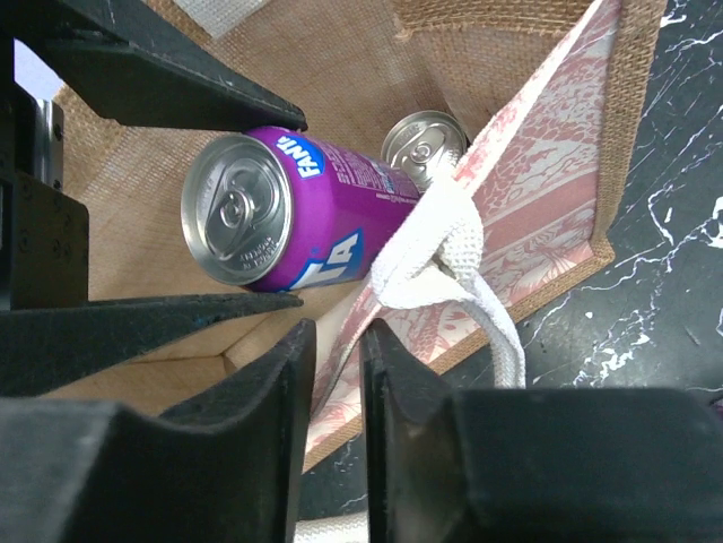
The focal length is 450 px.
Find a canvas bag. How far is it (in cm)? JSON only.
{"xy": [363, 65], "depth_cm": 24.3}
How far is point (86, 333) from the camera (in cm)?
10.6
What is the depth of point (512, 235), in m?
0.233
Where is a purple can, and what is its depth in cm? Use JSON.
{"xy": [287, 209], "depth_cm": 14.8}
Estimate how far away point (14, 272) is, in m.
0.117
